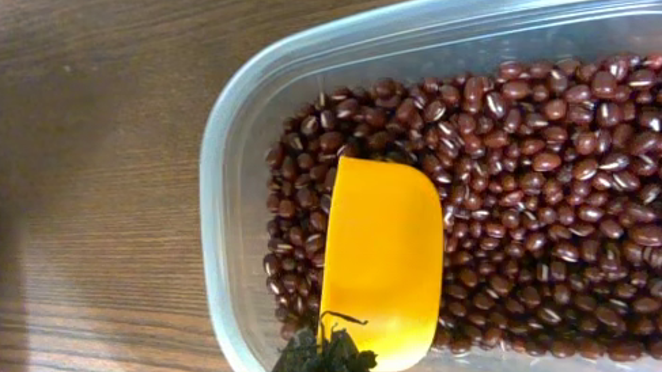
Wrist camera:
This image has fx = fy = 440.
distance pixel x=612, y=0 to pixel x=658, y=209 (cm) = 6.2
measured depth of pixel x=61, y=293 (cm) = 24.6
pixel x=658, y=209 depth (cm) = 12.9
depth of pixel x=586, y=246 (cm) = 13.7
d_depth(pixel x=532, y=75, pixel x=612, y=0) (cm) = 2.8
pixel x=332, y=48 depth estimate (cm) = 12.7
